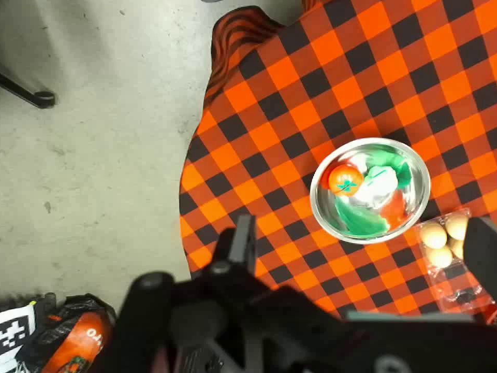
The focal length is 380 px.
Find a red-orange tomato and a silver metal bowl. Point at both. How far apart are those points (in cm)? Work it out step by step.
Red-orange tomato: pixel (345, 179), depth ≈ 67.5 cm
Silver metal bowl: pixel (352, 153), depth ≈ 66.4 cm
Difference in the image plane ≈ 4.6 cm
Depth difference = 67.5 − 66.4 = 1.1 cm
Total distance = √(difference in the image plane² + depth difference²) = √(4.6² + 1.1²) = 4.7 cm
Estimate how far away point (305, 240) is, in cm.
78.4
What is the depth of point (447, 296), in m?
0.794
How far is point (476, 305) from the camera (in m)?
0.793
